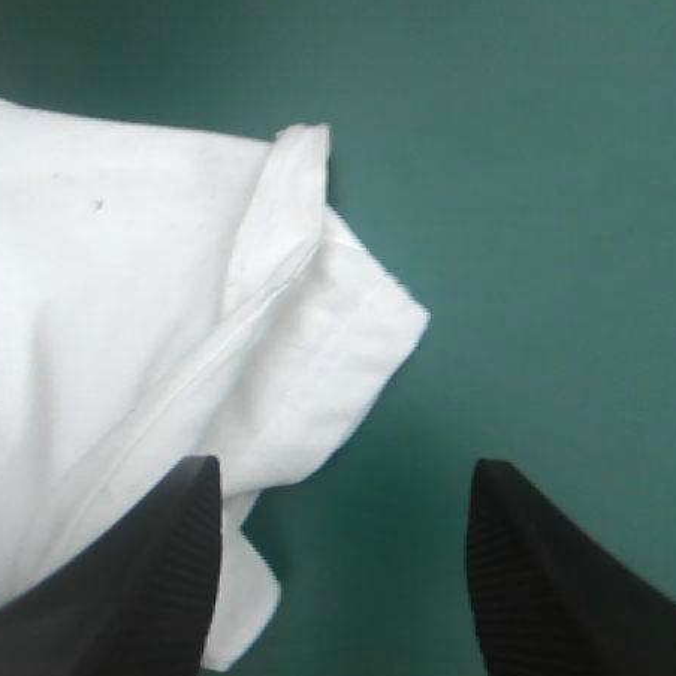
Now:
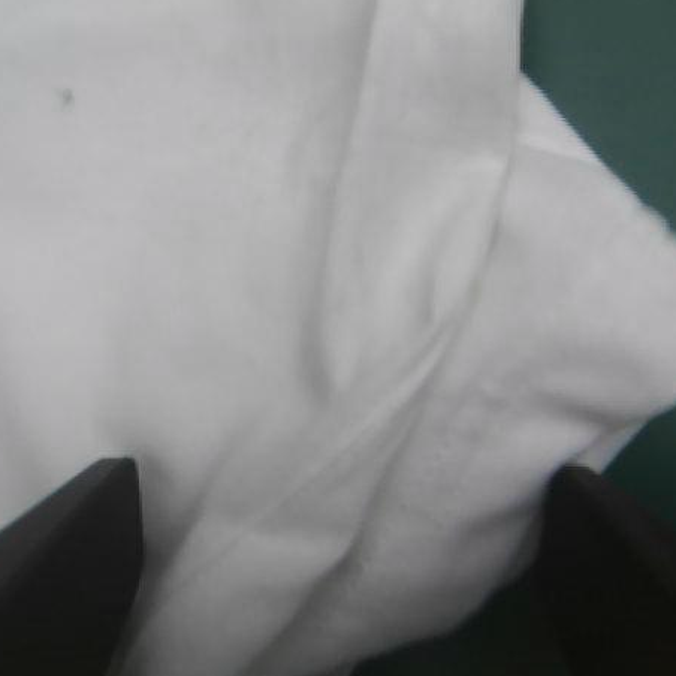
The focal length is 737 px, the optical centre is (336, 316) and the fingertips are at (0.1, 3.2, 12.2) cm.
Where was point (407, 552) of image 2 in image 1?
[284, 426]
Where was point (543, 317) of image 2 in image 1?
[349, 316]
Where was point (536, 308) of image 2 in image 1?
[345, 312]
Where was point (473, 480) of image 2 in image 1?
[320, 394]
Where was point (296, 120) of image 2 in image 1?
[217, 217]
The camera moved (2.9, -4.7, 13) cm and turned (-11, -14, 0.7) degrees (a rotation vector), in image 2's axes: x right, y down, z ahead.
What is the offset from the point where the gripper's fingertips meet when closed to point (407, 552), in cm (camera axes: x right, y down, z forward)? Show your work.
In image 1: (284, 426)
Lens distortion: small
With the camera's turn undone = (284, 426) rotated by (11, 14, -0.7) degrees = (466, 283)
Parallax in y = 283 - 552 = -269 px
Pixels from centre = 283 - 316 = -33 px
Depth = (focal length × move down - pixels from centre × move ahead) / parallax = (737 × (-4.7) - (-33) × 13) / (-269) = (-3463.9 - (-429)) / (-269) = -3034.9 / (-269) = 11.3 cm
Right of the camera = (x - centre x) × depth / focal length = (407 - 336) × 11.3 / 737 = 1.1 cm
Down from the camera = (y - centre y) × depth / focal length = (552 - 316) × 11.3 / 737 = 3.6 cm
Offset = (right, down, depth) - fingertips = (1.1, 3.6, 11.3) - (0.1, 3.2, 12.2) = (1.0, 0.4, -0.9) cm
If I closed now, would that point be between the fingertips? yes
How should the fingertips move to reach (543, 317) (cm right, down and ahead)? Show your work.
In image 1: (349, 316)
Lens distortion: small
With the camera's turn undone = (349, 316) rotated by (11, 14, -0.7) degrees = (535, 168)
Parallax in y = 168 - 317 = -149 px
Pixels from centre = 168 - 316 = -148 px
Depth = (focal length × move down - pixels from centre × move ahead) / parallax = (737 × (-4.7) - (-148) × 13) / (-149) = (-3463.9 - (-1924)) / (-149) = -1539.9 / (-149) = 10.3 cm
Right of the camera = (x - centre x) × depth / focal length = (543 - 336) × 10.3 / 737 = 2.9 cm
Down from the camera = (y - centre y) × depth / focal length = (317 - 316) × 10.3 / 737 = 0.0 cm
Offset = (right, down, depth) - fingertips = (2.9, 0.0, 10.3) - (0.1, 3.2, 12.2) = (2.8, -3.2, -1.9) cm
If I closed now, would that point be between the fingertips? no
